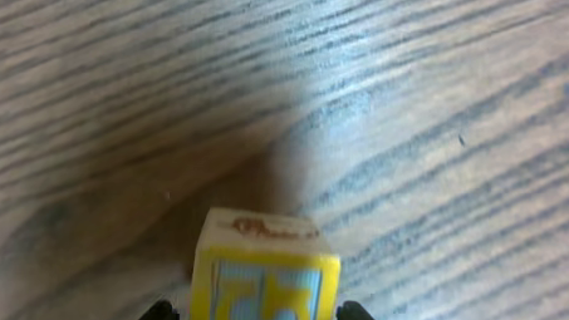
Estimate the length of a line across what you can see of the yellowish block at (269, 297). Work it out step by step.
Physical span: about 2.9 cm
Endpoints: (192, 288), (334, 306)
Span in pixels = sqrt((334 - 192)^2 + (306 - 288)^2) = 143 px
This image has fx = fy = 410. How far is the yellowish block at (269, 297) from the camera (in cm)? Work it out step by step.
Depth = focal length * physical span / span in pixels = 410 * 2.9 / 143 = 8.3 cm
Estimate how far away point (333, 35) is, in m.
0.105
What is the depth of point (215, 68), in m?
0.106
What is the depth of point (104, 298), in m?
0.115
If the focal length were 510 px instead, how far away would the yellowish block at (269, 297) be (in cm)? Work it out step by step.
Depth = focal length * physical span / span in pixels = 510 * 2.9 / 143 = 10.3 cm
